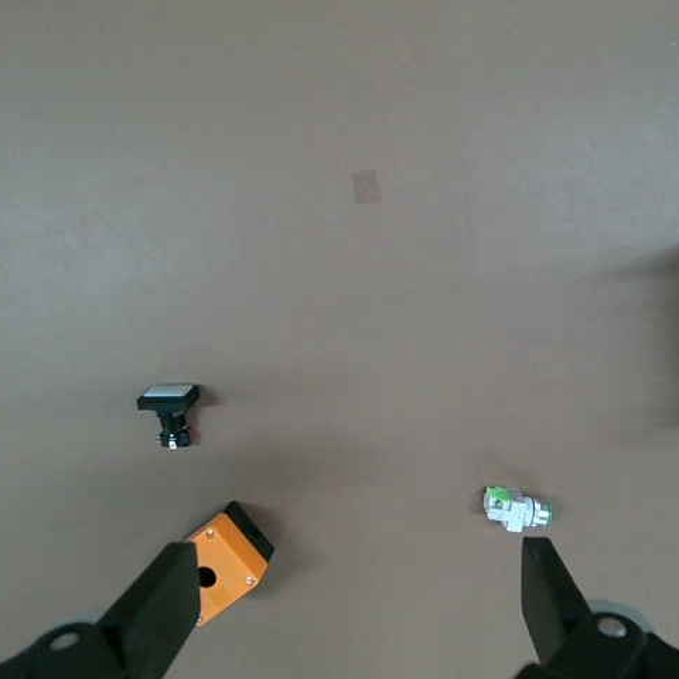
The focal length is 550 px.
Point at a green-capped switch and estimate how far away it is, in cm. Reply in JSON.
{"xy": [518, 508], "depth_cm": 52.1}
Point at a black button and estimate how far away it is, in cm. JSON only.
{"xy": [169, 415], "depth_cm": 52.6}
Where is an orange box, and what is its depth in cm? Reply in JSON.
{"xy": [222, 559], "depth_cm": 50.1}
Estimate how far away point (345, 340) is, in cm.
53.7
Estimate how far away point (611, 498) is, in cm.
55.3
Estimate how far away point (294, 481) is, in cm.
55.8
